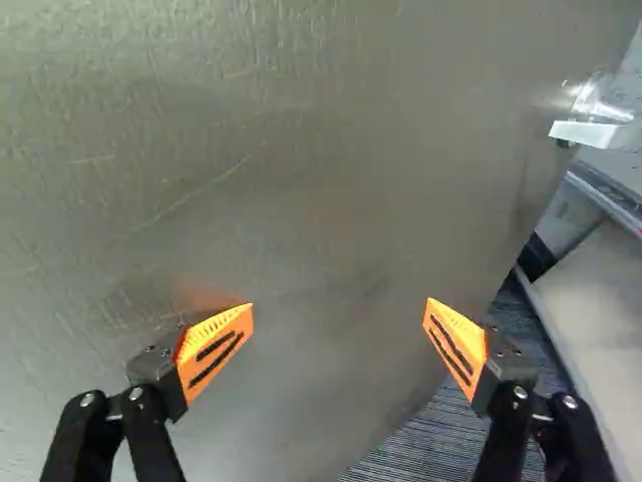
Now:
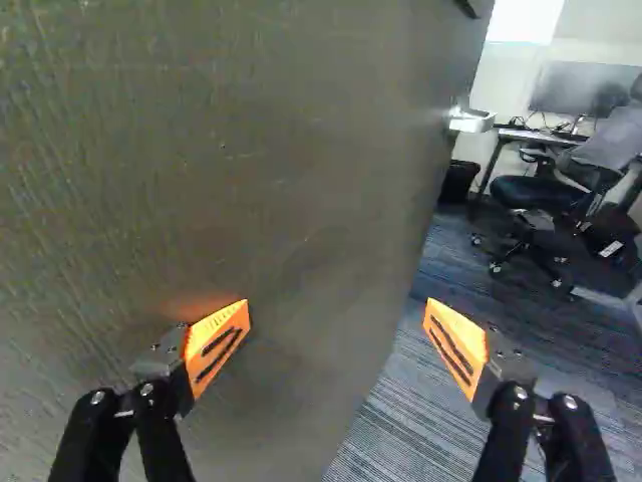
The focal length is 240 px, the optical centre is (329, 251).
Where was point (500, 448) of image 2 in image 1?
on the gripper
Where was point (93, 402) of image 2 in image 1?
on the gripper
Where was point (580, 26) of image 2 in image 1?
out of view
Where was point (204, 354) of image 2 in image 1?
on the gripper
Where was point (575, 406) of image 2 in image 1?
on the gripper
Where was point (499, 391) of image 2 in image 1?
on the gripper
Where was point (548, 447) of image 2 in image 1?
on the gripper
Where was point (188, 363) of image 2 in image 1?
on the gripper
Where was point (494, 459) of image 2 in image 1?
on the gripper
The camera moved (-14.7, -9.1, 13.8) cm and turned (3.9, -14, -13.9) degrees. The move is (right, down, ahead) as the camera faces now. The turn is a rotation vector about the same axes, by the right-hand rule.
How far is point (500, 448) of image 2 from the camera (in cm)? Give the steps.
In image 1: it moves with the camera, so can't triangulate
Depth by eye ~ 8.2 cm
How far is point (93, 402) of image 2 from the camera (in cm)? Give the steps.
In image 1: it moves with the camera, so can't triangulate
Depth by eye ~ 9.7 cm
